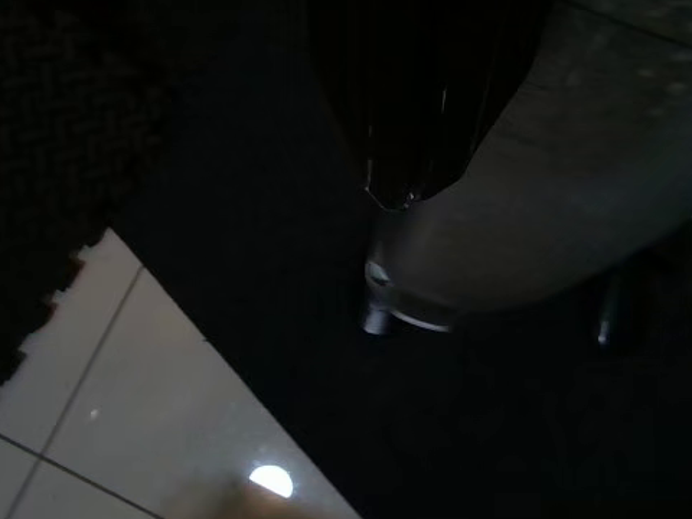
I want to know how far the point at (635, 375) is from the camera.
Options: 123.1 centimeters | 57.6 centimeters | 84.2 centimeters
57.6 centimeters

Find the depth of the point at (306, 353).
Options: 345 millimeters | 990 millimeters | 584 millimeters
584 millimeters

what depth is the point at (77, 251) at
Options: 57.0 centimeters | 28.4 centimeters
57.0 centimeters

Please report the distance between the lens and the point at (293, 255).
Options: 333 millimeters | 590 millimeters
590 millimeters

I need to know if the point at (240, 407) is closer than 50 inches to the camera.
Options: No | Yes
Yes

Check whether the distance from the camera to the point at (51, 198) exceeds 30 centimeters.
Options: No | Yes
Yes

